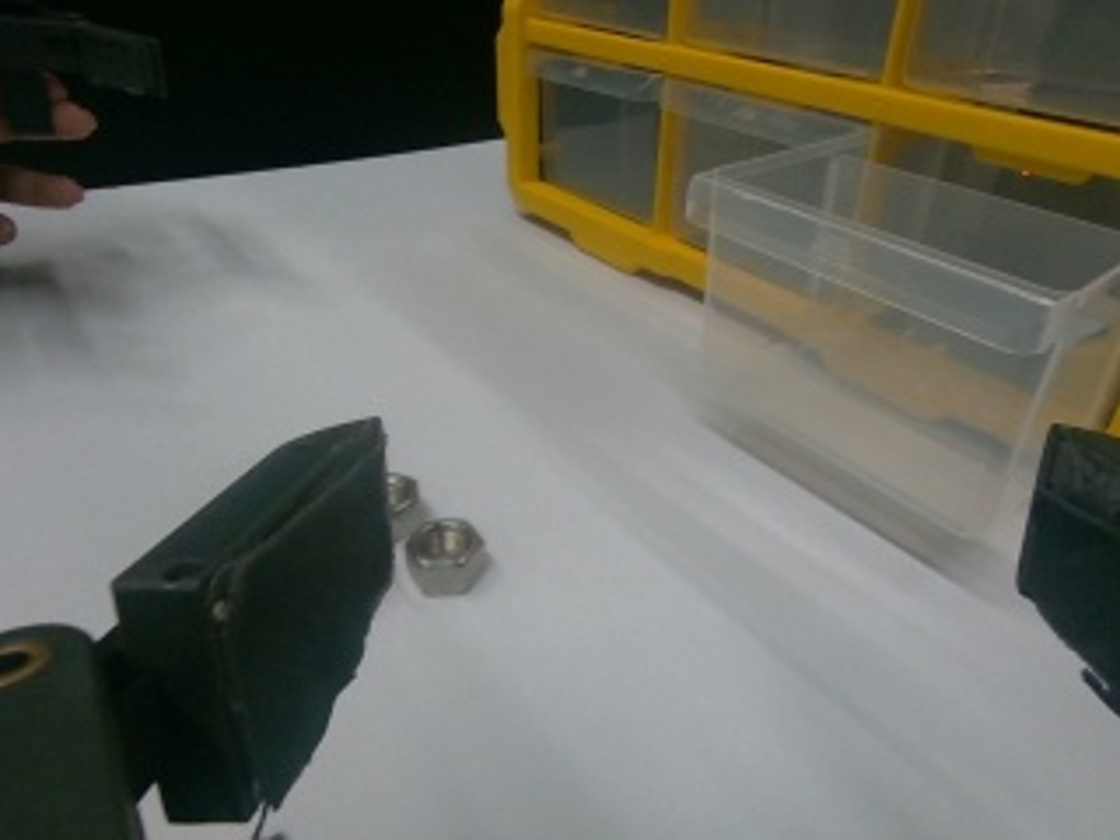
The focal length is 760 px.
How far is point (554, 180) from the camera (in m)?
0.478
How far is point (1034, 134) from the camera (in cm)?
25.4
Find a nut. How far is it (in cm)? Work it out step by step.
Location: (446, 547)
Opposite edges: (417, 585), (471, 530)
Size in the image = sqrt((471 - 417)^2 + (585 - 530)^2) = 77 px
Physical size ≈ 2.2 cm
Distance = focal length * physical size / size in the image = 760 * 2.2 / 77 = 21.7 cm
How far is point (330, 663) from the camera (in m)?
0.078
